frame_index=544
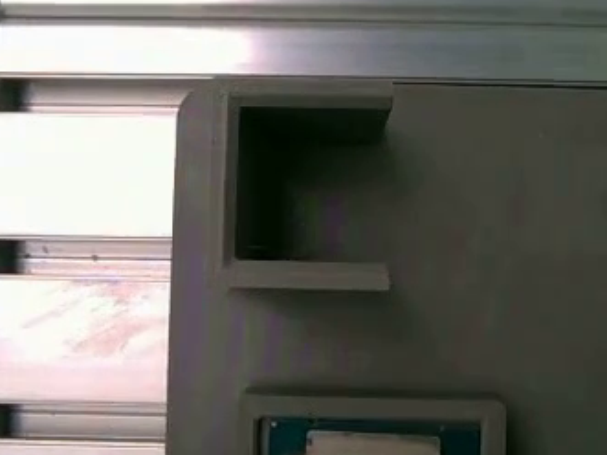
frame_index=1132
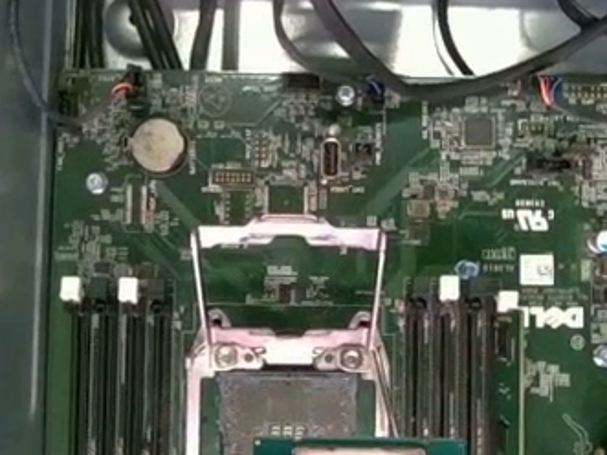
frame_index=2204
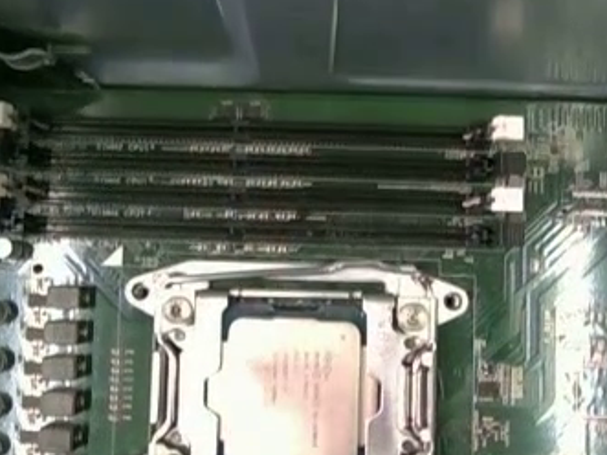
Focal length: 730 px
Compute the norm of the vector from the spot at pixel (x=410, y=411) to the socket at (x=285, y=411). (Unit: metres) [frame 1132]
0.046 meters
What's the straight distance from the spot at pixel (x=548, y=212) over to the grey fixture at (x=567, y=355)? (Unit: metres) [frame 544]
0.033 meters
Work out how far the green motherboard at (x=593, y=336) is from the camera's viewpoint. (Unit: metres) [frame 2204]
0.218 meters
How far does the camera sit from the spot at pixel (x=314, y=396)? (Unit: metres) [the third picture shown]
0.209 meters
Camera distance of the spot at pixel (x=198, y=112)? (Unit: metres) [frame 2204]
0.226 meters
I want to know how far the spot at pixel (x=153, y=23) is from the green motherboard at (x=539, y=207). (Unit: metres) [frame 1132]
0.170 meters
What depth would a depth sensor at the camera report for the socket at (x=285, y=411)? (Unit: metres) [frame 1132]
0.271 meters
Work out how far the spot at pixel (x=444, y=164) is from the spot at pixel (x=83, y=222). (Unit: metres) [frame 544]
0.089 meters
